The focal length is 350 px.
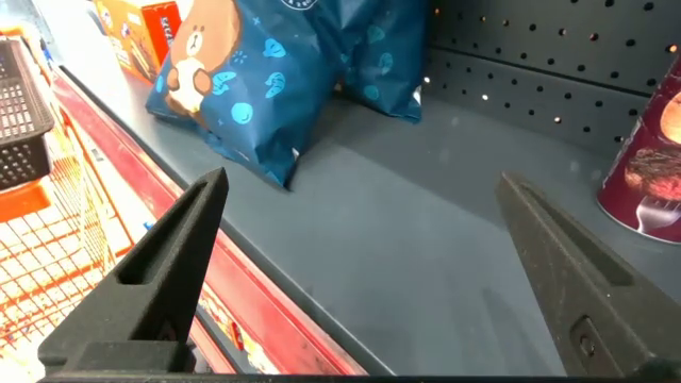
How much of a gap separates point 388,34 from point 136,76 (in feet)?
1.142

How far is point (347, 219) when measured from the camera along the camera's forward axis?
0.888 ft

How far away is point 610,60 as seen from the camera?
1.049 ft

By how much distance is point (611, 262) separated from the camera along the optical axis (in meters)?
0.082

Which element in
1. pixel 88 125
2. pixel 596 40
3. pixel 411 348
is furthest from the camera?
pixel 88 125

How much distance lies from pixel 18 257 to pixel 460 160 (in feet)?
2.255

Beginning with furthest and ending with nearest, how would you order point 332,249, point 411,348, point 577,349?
point 332,249, point 411,348, point 577,349

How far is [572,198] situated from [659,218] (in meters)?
0.060

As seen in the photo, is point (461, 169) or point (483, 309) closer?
point (483, 309)

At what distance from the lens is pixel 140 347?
0.061 m

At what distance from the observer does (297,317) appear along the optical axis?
0.213 meters

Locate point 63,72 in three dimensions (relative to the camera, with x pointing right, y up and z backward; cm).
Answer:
(-38.3, 16.3, -47.8)

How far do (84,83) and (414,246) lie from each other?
476 millimetres

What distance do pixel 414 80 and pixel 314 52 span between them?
0.148m

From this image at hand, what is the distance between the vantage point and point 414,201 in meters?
0.291

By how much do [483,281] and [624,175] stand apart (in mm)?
143

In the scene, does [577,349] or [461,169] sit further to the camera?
[461,169]

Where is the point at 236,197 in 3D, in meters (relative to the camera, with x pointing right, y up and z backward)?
(-0.084, -0.005, -0.283)

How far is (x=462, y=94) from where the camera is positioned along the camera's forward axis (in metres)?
0.418

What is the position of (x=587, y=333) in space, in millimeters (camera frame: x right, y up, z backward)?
(56, -32, -78)

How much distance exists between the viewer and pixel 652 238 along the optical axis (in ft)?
0.875

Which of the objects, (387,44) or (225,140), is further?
(387,44)

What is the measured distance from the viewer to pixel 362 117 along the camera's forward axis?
0.393 m
